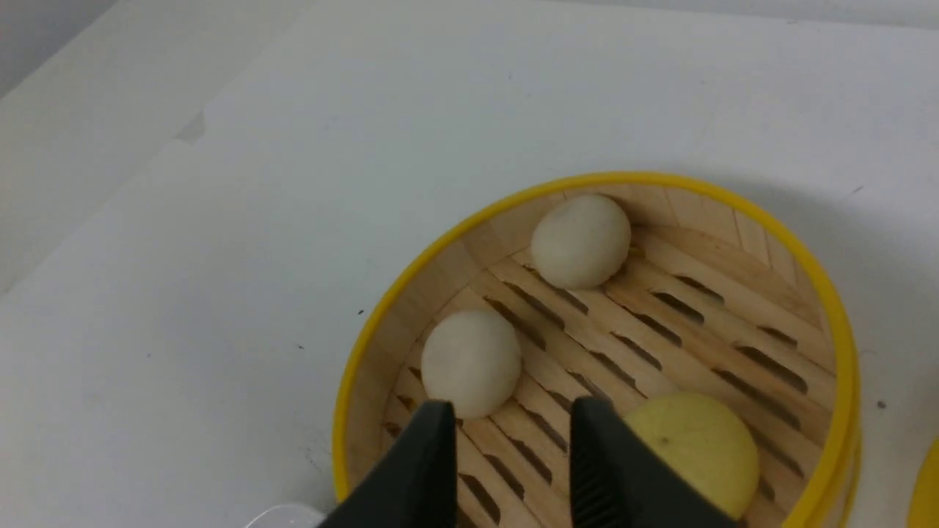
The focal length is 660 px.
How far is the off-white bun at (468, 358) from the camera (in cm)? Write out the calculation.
Physical span ≈ 4.9 cm
Edge pixels: (430, 332), (514, 389)
Apparent span = √((514 − 430)² + (389 − 332)²) = 102 px
Depth = focal length × physical span ÷ apparent span = 660 × 4.9 ÷ 102 = 31.7 cm
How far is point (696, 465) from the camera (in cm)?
24.1
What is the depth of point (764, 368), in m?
0.289
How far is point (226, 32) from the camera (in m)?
0.911
